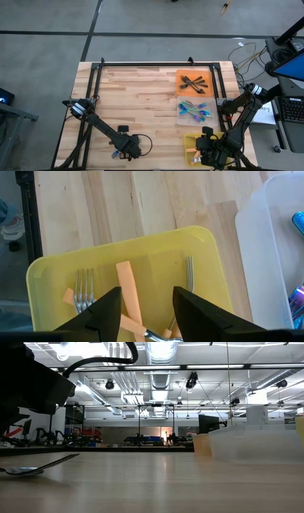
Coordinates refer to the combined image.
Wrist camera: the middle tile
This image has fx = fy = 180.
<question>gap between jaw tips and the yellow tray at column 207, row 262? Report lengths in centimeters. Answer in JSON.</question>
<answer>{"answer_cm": 11.4}</answer>
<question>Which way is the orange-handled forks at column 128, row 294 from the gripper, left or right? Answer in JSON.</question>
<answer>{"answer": "left"}</answer>
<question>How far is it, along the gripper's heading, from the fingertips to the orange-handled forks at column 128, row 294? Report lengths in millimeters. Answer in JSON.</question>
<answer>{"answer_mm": 90}</answer>
